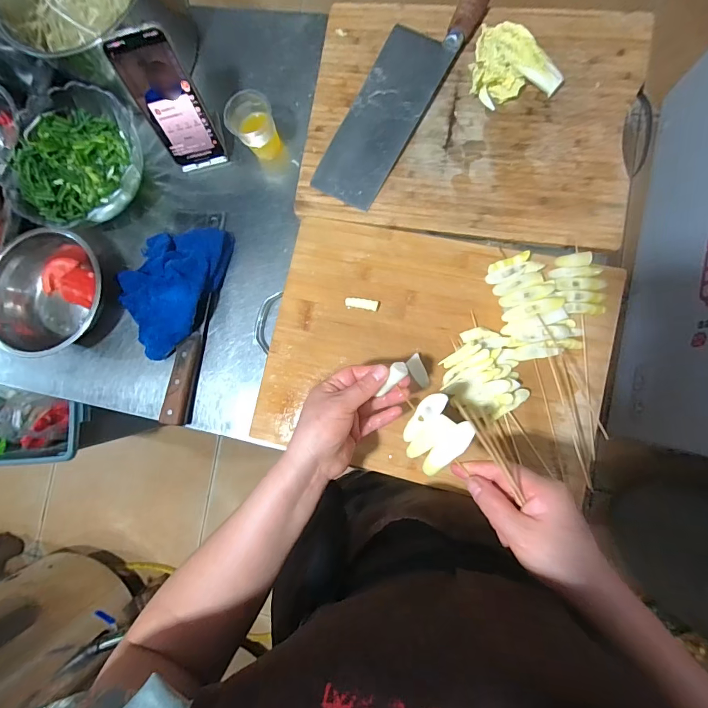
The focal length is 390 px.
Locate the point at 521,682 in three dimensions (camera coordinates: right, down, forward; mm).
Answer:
(84, 165, 195)

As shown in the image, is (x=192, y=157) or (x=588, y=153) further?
(x=192, y=157)

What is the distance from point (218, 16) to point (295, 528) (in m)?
0.719

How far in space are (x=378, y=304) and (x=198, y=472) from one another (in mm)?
1155

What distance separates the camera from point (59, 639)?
1273mm

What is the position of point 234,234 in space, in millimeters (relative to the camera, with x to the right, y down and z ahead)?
(-168, -169, 547)

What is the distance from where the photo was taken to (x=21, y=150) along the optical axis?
527 mm

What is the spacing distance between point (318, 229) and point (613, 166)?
14.15 inches

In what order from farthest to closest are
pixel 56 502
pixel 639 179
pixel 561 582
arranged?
pixel 56 502 → pixel 639 179 → pixel 561 582

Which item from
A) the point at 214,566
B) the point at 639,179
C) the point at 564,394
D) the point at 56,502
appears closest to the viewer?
the point at 214,566

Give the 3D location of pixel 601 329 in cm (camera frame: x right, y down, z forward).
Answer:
(28.1, -2.8, 44.0)

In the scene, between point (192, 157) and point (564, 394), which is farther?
point (192, 157)

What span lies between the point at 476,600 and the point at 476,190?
0.436m

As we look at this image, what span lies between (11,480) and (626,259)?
2.291m

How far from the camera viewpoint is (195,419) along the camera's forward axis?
52.6 cm

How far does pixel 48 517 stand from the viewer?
1.404 metres

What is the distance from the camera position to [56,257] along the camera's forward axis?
55.7cm

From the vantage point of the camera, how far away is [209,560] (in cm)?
33.5

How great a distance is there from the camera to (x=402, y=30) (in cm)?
49.9

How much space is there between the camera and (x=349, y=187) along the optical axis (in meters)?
0.504

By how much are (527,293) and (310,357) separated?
0.265 metres

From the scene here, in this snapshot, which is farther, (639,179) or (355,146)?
(639,179)

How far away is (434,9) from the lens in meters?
0.510
